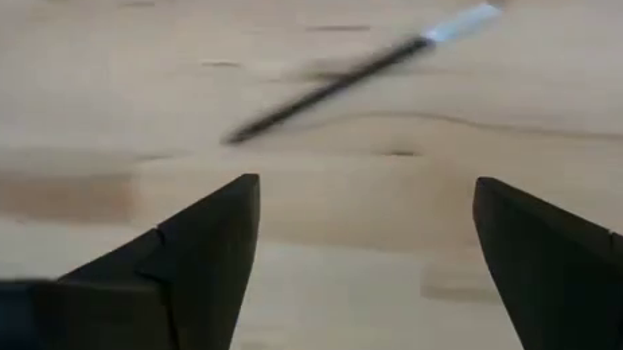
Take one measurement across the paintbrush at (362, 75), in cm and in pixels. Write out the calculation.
Actual size ≈ 14.2 cm
Edges: (232, 143), (504, 2)
Size in pixels = √((504 - 232)² + (143 - 2)²) = 306 px
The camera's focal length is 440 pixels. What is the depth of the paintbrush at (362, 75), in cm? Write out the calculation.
Distance from the camera = focal length · actual size / size in pixels = 440 · 14.2 / 306 = 20.4 cm
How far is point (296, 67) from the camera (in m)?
0.210
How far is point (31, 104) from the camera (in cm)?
25.3
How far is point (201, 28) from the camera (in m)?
0.222
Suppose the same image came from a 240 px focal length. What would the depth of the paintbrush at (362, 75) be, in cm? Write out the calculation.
Distance from the camera = focal length · actual size / size in pixels = 240 · 14.2 / 306 = 11.1 cm
